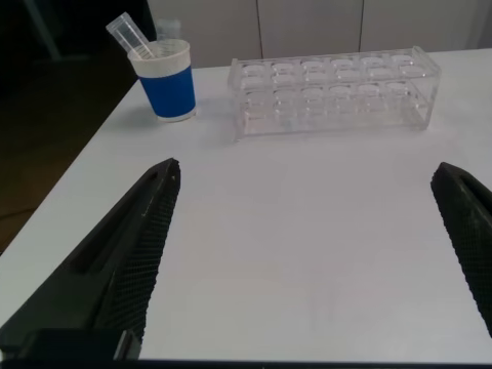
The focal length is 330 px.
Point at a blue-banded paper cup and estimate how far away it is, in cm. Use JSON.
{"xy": [163, 72], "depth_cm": 40.7}
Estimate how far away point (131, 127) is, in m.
0.459
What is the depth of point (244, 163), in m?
0.377
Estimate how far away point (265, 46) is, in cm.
134.3
